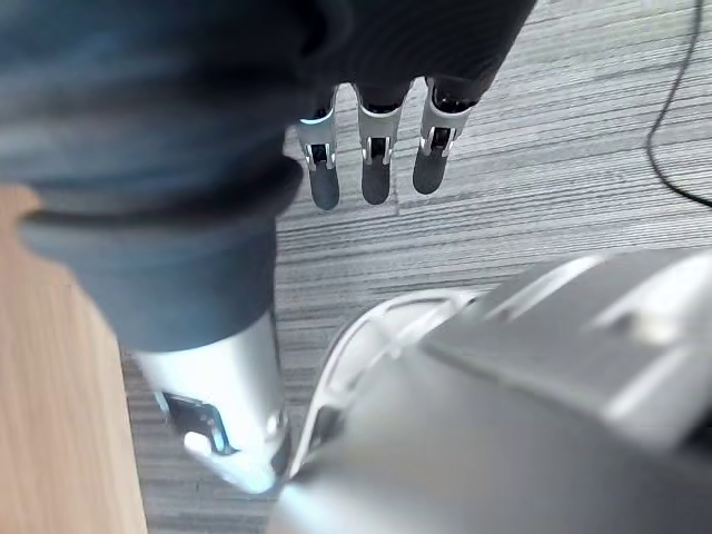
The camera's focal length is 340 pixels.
<question>Let me know whether point (655, 95) is farther from the camera than 20 centimeters.</question>
<answer>yes</answer>
<question>Estimate depth: point (692, 376). Answer in centimeters.</question>
<answer>around 11.9 centimeters</answer>
<question>How much further from the camera does point (602, 303) appear to be than point (539, 466)? Answer in centimeters.</question>
<answer>around 8.6 centimeters</answer>
